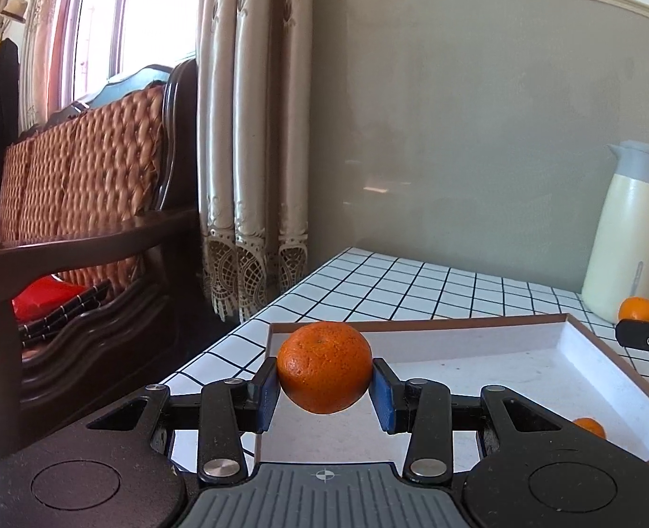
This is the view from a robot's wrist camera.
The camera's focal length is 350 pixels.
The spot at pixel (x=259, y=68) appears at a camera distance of 54 cm.
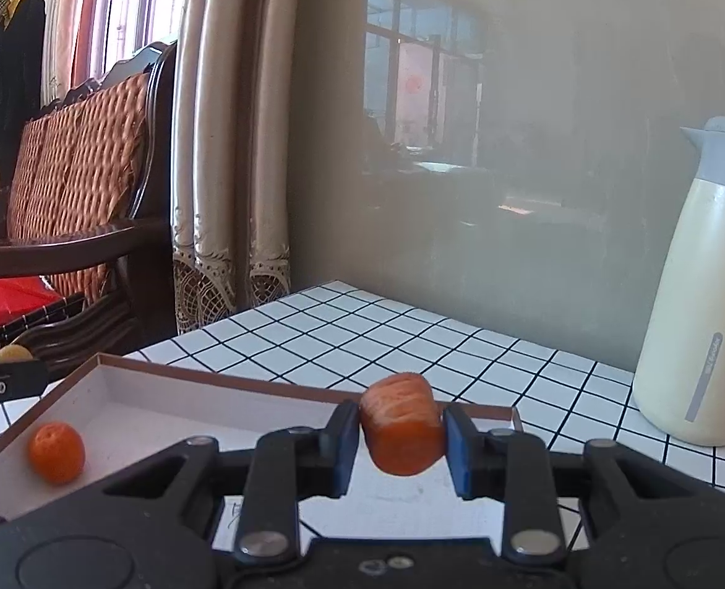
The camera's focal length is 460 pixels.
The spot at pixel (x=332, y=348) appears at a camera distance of 48 cm.
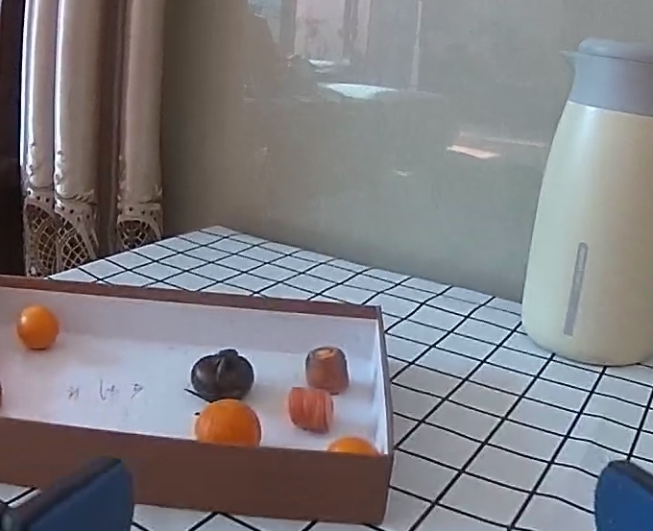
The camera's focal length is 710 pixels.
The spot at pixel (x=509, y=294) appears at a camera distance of 75 cm.
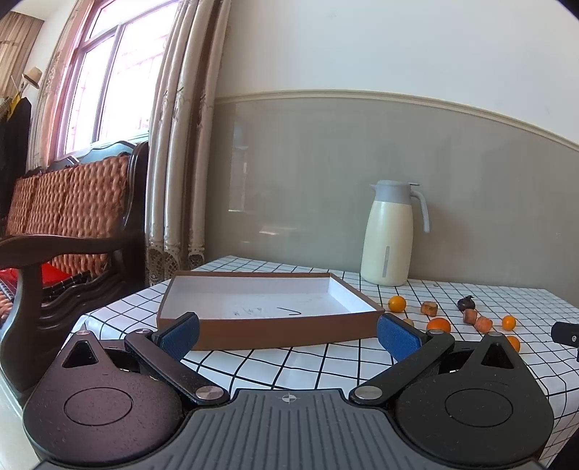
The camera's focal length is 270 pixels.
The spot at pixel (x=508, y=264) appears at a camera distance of 69 cm.
